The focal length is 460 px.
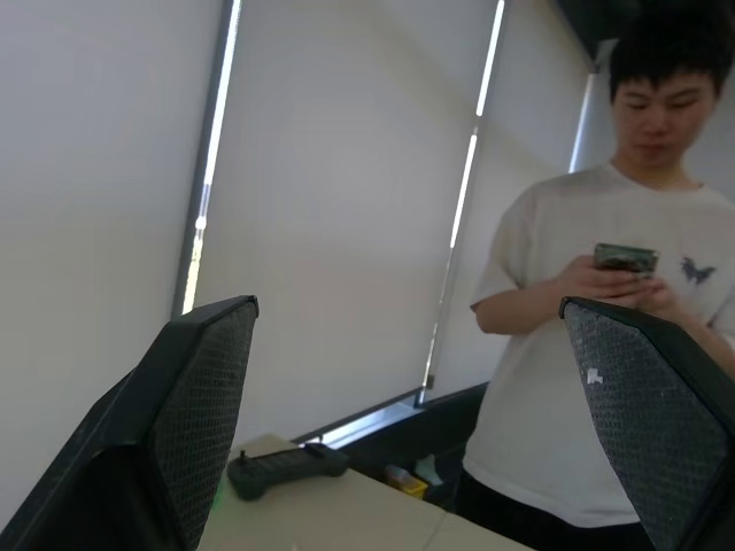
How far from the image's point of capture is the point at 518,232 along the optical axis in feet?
2.97

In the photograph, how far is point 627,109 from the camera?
83.4 cm

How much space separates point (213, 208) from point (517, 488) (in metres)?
0.83

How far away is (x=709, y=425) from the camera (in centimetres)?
6.2

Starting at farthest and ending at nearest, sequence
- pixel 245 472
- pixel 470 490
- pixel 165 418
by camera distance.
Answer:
pixel 470 490 > pixel 245 472 > pixel 165 418

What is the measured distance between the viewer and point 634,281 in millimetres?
687

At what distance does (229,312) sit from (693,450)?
0.08 metres

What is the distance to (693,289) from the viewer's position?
801 mm

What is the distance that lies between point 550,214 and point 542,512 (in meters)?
0.56

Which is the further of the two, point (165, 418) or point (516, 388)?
point (516, 388)

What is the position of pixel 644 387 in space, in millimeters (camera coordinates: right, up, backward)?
(46, -18, -75)

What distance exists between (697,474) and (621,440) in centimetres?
1.8

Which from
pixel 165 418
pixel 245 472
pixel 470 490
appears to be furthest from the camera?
pixel 470 490

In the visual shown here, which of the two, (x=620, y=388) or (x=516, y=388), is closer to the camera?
(x=620, y=388)

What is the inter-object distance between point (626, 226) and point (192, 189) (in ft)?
2.77

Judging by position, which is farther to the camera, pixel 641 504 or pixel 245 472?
pixel 245 472

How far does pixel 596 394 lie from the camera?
0.09 meters

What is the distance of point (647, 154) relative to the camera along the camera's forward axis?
0.84 meters

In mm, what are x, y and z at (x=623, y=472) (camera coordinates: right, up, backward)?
(46, -35, -82)

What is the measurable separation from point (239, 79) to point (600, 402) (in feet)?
3.33

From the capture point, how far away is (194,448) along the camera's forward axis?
7.1 centimetres

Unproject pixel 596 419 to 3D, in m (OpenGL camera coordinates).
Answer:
(0.046, -0.028, -0.091)

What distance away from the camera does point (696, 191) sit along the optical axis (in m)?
0.85
